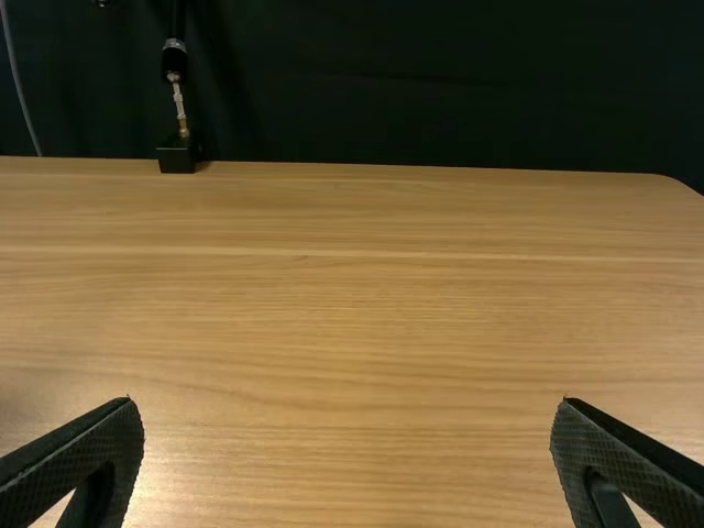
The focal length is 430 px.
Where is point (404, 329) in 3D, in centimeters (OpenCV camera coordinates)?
(4.6, 4.9, 33.3)

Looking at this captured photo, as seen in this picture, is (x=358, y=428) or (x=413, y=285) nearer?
(x=358, y=428)

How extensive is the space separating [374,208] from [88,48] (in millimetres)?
521

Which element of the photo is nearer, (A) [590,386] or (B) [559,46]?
(A) [590,386]

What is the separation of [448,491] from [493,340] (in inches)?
5.08

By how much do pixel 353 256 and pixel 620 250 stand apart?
0.277 m

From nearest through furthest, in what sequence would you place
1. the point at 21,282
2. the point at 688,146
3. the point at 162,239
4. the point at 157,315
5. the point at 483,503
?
1. the point at 483,503
2. the point at 157,315
3. the point at 21,282
4. the point at 162,239
5. the point at 688,146

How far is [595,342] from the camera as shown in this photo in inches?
12.82

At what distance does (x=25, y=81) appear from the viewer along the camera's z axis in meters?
0.671

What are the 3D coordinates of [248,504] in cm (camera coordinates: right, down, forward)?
(-5.1, 12.5, 22.2)

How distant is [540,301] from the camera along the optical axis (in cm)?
36.5

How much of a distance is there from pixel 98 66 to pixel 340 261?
21.48 inches

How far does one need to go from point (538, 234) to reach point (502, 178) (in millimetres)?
148

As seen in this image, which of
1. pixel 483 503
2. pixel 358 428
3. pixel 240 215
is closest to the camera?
pixel 483 503

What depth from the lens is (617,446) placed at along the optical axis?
72 mm

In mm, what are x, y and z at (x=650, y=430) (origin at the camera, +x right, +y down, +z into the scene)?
(190, 103, 263)

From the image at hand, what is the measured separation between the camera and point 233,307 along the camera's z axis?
35.0 centimetres

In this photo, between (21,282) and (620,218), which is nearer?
(21,282)

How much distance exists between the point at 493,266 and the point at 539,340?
98 mm

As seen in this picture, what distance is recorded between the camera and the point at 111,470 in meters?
0.084

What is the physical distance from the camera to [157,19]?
0.615m

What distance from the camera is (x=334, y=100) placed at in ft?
2.204

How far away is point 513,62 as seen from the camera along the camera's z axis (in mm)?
627
